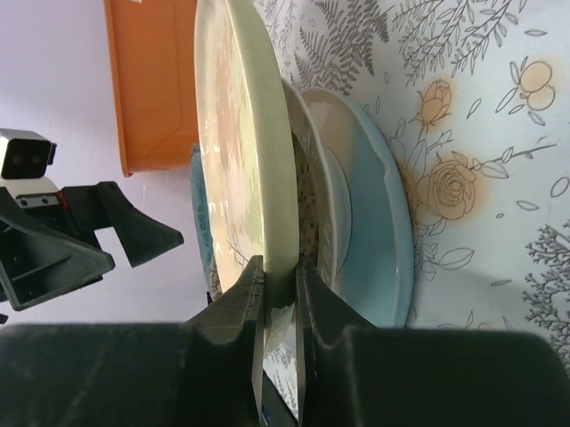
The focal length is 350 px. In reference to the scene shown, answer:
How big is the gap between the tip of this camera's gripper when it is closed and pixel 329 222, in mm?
37

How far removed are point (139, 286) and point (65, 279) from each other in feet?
2.107

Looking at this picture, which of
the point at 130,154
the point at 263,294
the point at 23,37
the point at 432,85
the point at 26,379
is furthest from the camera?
the point at 23,37

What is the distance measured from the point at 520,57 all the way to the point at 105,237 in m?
0.888

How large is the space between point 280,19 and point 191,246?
0.685 meters

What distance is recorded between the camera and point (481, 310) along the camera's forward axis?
0.142m

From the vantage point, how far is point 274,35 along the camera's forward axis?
0.330 meters

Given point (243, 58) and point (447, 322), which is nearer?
point (243, 58)

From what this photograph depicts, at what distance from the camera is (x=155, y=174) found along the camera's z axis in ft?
2.830

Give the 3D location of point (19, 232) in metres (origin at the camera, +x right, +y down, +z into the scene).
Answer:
(-0.211, 0.012, 0.275)

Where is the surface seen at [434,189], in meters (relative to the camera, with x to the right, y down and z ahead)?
(0.069, -0.013, 0.161)

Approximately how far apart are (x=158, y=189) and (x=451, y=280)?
32.18 inches

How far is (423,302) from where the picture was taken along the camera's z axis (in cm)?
17.4

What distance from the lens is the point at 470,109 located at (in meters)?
0.139

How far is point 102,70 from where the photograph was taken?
2.665 ft

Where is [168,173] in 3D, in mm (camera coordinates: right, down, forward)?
(-291, -111, 872)

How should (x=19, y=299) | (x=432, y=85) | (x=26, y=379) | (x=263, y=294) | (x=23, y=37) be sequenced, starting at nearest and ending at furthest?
(x=26, y=379)
(x=263, y=294)
(x=432, y=85)
(x=19, y=299)
(x=23, y=37)

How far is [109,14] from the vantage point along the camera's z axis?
546mm

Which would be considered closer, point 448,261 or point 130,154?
point 448,261

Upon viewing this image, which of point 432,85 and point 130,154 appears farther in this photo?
point 130,154

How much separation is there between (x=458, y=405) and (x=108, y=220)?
1.329 ft

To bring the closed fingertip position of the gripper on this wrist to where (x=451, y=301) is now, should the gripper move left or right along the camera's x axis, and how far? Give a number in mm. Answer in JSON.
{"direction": "right", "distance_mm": 77}

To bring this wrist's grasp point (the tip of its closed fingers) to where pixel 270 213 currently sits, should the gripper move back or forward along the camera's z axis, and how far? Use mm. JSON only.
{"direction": "back", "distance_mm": 31}

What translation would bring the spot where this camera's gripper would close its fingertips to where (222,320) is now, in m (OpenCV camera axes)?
(-0.013, 0.004, -0.070)

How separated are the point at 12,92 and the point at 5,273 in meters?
0.702

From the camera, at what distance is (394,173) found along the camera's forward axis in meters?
0.174

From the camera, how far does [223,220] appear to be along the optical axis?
273 mm
